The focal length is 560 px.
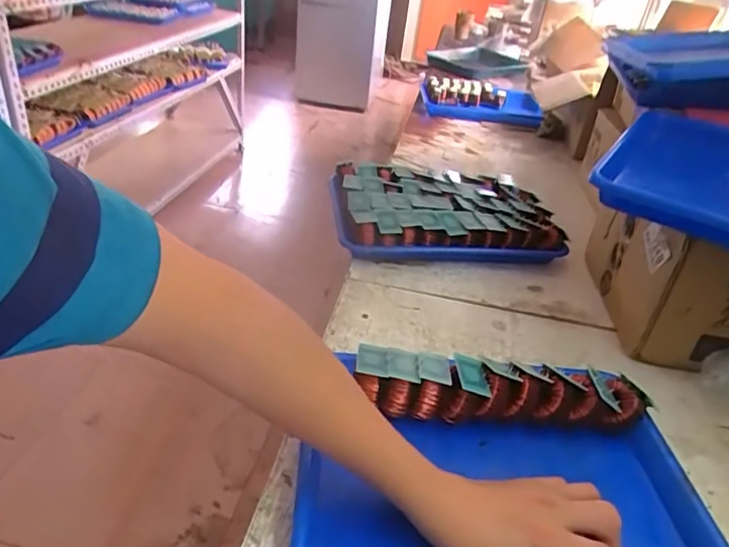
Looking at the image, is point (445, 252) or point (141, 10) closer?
point (445, 252)

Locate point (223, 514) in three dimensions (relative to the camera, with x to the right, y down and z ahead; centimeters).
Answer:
(-31.5, 53.8, 125.4)

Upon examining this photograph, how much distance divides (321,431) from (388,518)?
0.341 feet

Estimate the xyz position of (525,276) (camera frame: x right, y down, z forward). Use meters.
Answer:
(0.226, 0.004, 0.788)

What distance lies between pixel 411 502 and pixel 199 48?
8.795ft

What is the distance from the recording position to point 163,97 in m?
2.265

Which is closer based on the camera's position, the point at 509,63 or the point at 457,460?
the point at 457,460

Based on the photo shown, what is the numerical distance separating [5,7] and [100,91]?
583 mm

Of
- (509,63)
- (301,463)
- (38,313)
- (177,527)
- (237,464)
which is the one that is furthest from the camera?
(509,63)

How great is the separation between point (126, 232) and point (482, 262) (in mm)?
560

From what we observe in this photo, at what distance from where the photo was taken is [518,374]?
0.526m

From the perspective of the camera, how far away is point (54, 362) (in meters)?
1.512

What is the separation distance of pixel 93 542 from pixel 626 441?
110.6 cm

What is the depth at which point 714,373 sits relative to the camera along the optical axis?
0.623m

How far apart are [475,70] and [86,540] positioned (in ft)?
5.921

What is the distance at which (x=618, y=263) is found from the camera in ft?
2.383

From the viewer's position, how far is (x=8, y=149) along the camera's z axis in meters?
0.259

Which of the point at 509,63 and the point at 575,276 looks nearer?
the point at 575,276

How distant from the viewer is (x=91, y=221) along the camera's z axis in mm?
296

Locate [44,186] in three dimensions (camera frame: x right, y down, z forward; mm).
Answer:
(-153, -42, 270)

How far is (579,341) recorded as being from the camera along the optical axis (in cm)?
68.0

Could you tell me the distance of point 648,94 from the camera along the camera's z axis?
0.881m

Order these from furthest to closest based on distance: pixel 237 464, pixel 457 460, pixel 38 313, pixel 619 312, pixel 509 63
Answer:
1. pixel 509 63
2. pixel 237 464
3. pixel 619 312
4. pixel 457 460
5. pixel 38 313
